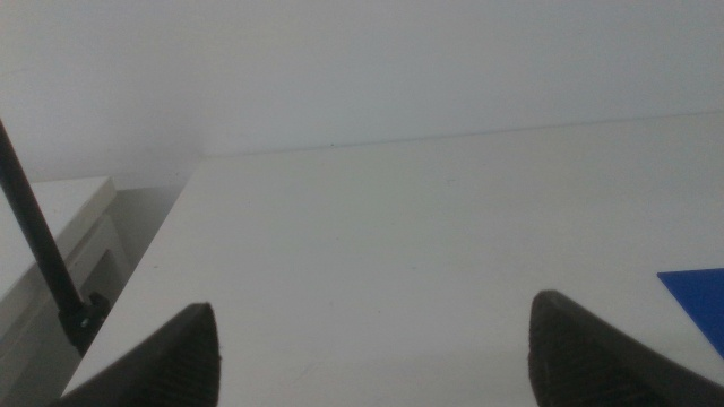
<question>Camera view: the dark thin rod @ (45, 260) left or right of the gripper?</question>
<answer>Left.</answer>
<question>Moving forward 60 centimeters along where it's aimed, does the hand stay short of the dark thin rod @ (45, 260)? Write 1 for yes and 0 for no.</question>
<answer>0</answer>
